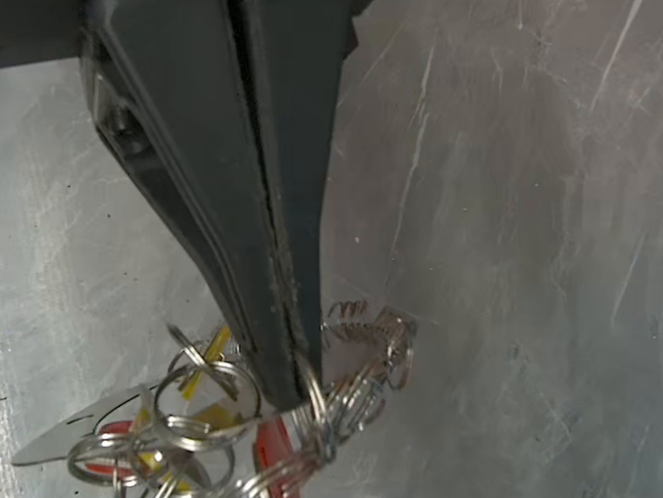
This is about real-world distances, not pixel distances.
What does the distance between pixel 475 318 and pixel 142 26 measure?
28.9 centimetres

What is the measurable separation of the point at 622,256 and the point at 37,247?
0.34m

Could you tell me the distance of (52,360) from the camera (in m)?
0.29

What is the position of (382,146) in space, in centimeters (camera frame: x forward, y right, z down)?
(34.7, 3.0, -5.8)

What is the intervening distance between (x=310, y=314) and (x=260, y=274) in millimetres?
14

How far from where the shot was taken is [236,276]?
10.8 cm

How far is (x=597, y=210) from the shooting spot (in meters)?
0.38

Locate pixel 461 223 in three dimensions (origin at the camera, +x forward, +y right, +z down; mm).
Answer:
(352, 78, -16)

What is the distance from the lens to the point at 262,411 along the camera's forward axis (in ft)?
0.42

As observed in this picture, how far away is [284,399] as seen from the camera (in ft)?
0.39

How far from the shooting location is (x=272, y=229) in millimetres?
109

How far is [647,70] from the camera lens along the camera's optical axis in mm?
399

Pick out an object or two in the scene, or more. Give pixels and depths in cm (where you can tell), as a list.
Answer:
- red-headed key (278, 471): 12.4 cm
- keyring (316, 414)

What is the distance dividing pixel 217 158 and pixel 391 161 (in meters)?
0.25

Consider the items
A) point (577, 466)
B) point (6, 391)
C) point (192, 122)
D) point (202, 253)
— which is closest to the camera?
point (192, 122)

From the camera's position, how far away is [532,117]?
373 millimetres

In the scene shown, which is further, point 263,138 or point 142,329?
point 142,329

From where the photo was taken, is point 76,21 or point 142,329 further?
point 142,329
